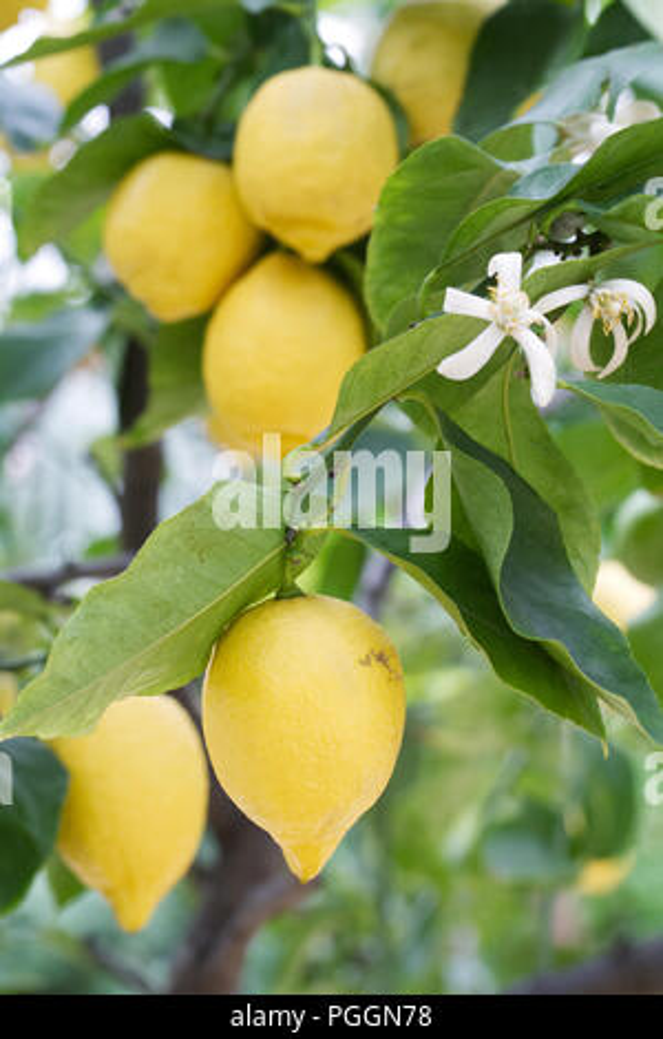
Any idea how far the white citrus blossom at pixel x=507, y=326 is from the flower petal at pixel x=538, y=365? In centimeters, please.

1.9 centimeters.

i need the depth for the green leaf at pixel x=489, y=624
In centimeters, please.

62.5 centimeters.

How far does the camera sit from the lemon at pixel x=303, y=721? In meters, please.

0.618 meters.

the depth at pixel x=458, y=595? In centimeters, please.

62.8 centimeters.

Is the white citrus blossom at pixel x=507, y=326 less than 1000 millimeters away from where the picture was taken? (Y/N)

Y.

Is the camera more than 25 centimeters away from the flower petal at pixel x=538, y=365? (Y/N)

Y.

